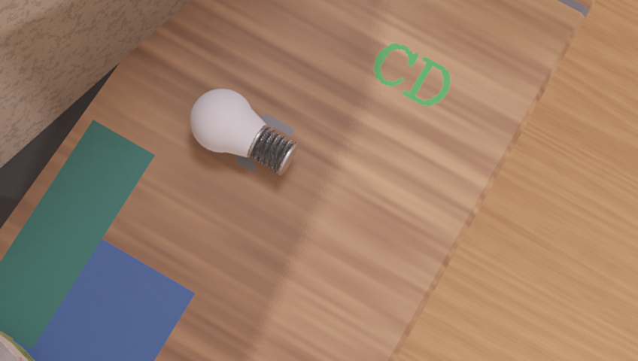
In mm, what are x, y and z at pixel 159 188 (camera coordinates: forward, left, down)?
(354, 51, 3)

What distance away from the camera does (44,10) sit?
11.76 inches

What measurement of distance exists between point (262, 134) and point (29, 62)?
7.3 cm

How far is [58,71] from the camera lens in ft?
1.095

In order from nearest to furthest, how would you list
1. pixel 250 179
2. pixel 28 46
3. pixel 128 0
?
1. pixel 28 46
2. pixel 128 0
3. pixel 250 179

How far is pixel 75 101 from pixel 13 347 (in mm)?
84

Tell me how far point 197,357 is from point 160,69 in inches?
3.73

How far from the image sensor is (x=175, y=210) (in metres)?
0.352

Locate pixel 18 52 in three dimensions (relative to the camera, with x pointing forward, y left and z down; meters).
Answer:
(0.305, 0.083, -0.035)

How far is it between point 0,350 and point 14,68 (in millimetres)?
79

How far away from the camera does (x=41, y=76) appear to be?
328 millimetres

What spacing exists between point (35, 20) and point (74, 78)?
0.049m

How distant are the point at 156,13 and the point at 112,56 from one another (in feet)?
0.064

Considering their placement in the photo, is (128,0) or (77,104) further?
(77,104)

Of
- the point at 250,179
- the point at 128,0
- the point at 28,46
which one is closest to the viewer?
the point at 28,46

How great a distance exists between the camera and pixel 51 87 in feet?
1.111

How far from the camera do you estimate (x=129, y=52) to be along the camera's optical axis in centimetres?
36.4

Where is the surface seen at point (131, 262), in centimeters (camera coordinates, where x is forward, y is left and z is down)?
(34.8, 5.9, 2.6)

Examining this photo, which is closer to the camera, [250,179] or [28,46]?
[28,46]

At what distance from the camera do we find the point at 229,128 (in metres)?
0.340

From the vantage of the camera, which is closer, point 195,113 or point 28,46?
point 28,46

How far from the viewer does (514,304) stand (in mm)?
1178

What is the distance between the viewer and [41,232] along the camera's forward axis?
0.350 meters
